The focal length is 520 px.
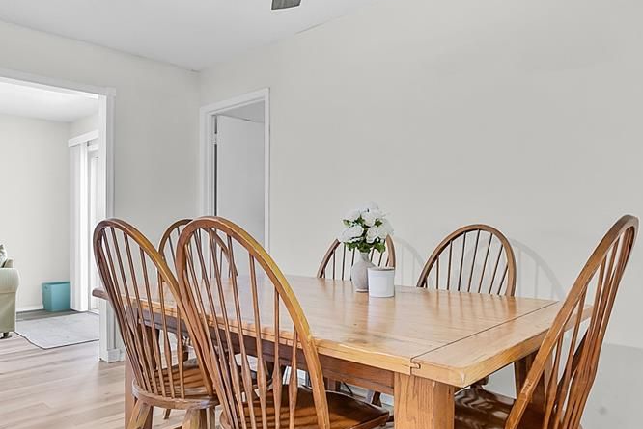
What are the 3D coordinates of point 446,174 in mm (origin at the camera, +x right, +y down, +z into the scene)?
(687, -216, 2839)

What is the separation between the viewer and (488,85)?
106 inches

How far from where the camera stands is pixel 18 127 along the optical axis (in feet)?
20.5

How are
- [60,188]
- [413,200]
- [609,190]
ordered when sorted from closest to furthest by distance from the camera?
[609,190]
[413,200]
[60,188]

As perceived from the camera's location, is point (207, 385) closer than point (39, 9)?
Yes

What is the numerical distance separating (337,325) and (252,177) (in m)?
3.47

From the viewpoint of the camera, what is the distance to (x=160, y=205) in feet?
14.3

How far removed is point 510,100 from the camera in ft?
8.51

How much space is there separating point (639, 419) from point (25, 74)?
4091 mm

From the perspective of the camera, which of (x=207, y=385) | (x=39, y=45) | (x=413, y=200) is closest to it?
(x=207, y=385)

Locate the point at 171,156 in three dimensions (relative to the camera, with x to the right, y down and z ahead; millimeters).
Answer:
(-1281, -493, 4429)

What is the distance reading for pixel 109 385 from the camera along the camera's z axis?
339cm

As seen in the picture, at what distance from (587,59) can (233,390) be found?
2.08 metres

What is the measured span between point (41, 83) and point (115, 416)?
2.36 metres

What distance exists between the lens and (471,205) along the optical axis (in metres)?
2.72

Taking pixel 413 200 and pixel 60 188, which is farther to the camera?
pixel 60 188

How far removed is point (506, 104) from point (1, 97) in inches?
203

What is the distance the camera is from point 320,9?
3.31 meters

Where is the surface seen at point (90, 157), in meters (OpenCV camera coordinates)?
(-2.85, -0.70, 6.40)

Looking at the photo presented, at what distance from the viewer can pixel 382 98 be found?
3.19m

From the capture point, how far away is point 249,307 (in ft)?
5.90

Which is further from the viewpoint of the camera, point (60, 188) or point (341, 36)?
point (60, 188)

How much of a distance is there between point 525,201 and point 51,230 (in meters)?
5.96
